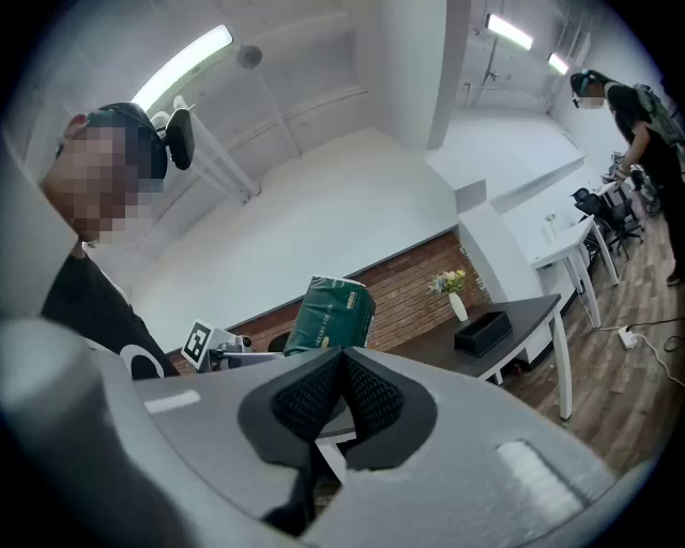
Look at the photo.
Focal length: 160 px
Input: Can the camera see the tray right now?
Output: Yes
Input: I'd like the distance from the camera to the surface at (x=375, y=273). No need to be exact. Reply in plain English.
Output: From the viewpoint of this photo, the surface at (x=375, y=273) is 4 feet away.
